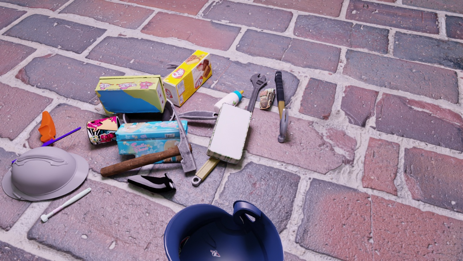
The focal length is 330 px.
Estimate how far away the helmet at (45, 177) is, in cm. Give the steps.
Opposite edges: (2, 180), (88, 167)
Actual size across the line of sight ≈ 27.0 cm
Size in the image = √((88 - 2)² + (180 - 167)²) = 87 px
Depth = focal length × actual size / size in the image = 330 × 27.0 / 87 = 102.4 cm
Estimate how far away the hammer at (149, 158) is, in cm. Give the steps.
Opposite edges: (103, 176), (175, 109)
Actual size across the line of sight ≈ 31.3 cm
Size in the image = √((175 - 103)² + (176 - 109)²) = 98 px
Depth = focal length × actual size / size in the image = 330 × 31.3 / 98 = 105.4 cm
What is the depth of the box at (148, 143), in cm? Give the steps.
Opposite edges: (117, 144), (179, 140)
Actual size across the line of sight ≈ 21.1 cm
Size in the image = √((179 - 117)² + (144 - 140)²) = 62 px
Depth = focal length × actual size / size in the image = 330 × 21.1 / 62 = 112.3 cm
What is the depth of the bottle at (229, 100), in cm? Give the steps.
Opposite edges: (213, 107), (242, 95)
Actual size across the line of sight ≈ 11.8 cm
Size in the image = √((242 - 213)² + (107 - 95)²) = 31 px
Depth = focal length × actual size / size in the image = 330 × 11.8 / 31 = 125.6 cm
